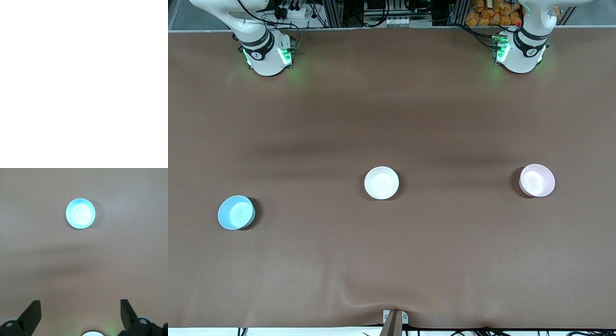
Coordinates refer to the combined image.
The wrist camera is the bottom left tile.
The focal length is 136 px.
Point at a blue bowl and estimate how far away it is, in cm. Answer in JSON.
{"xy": [80, 214], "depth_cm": 58.7}
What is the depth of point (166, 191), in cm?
56.2
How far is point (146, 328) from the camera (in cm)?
9.6
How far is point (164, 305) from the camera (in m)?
0.668
